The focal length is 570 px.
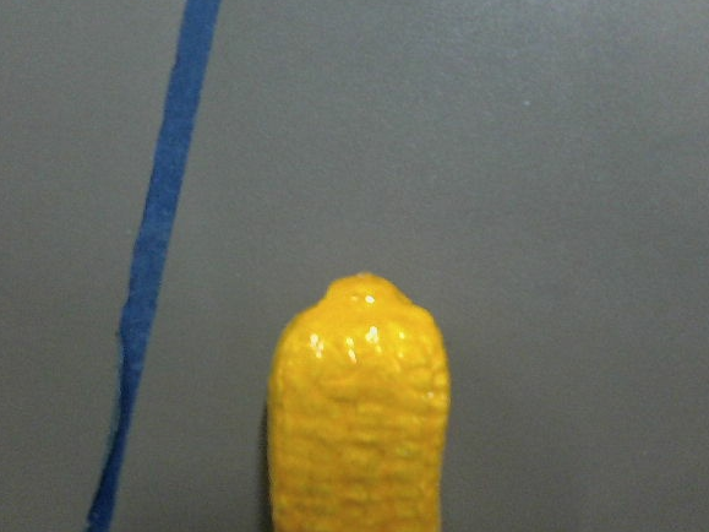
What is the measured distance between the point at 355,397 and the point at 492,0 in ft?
0.373

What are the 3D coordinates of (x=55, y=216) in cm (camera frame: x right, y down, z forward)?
(-8.7, -1.5, 16.4)

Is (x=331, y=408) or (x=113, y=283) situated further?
(x=113, y=283)

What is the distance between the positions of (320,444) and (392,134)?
0.281ft

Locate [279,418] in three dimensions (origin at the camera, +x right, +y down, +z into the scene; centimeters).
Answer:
(-1.7, 3.4, 12.6)

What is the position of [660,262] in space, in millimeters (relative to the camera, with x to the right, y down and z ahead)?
(84, -1, 157)

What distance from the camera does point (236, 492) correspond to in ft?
0.542

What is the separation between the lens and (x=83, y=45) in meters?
0.162

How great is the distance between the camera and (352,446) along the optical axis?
12.1 cm

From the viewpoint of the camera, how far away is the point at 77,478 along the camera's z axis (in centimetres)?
16.7

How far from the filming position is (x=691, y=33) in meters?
0.154

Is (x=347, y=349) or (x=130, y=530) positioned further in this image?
(x=130, y=530)

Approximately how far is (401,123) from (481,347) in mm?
67

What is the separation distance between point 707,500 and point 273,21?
18.1cm

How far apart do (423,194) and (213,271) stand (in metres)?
0.064

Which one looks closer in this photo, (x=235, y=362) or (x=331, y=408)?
(x=331, y=408)

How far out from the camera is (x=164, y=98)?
16.1 cm

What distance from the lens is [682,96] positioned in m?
0.155

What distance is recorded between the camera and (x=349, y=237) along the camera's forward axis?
0.160 m

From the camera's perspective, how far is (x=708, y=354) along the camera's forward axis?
6.20 inches

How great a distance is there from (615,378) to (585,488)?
0.032m
